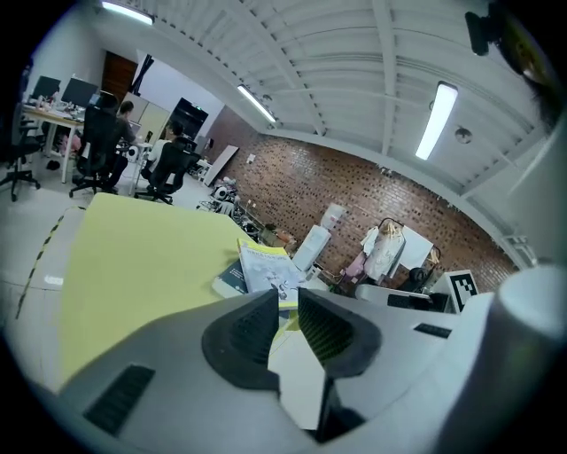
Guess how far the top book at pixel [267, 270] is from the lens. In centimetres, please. 36.5 cm
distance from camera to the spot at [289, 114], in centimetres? 295.5 cm
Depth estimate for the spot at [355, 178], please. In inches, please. 93.6 in
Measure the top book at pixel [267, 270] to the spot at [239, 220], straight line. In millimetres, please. 2531 mm
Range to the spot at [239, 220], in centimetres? 271.5 cm
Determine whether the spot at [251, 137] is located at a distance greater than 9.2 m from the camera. No
